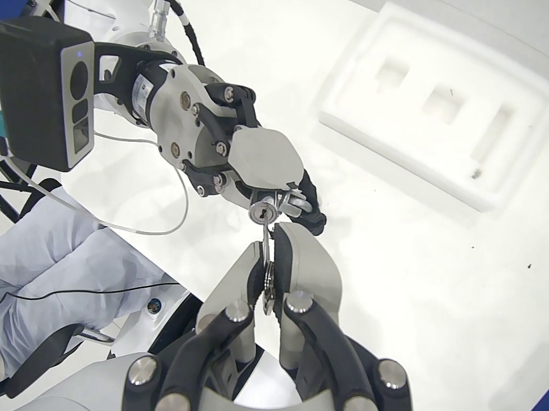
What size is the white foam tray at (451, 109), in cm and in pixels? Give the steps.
True size ≈ 31.3 cm
Edges: (349, 53), (534, 157)
Size in pixels = sqrt((534 - 349)^2 + (157 - 53)^2) = 212 px
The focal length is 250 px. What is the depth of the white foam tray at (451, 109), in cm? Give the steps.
Depth = focal length * true size / size in pixels = 250 * 31.3 / 212 = 36.9 cm
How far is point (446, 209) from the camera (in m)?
0.387
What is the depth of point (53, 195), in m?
0.596
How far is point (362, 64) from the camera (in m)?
0.378
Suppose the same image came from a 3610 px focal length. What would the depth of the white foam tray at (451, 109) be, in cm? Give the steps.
Depth = focal length * true size / size in pixels = 3610 * 31.3 / 212 = 533.0 cm
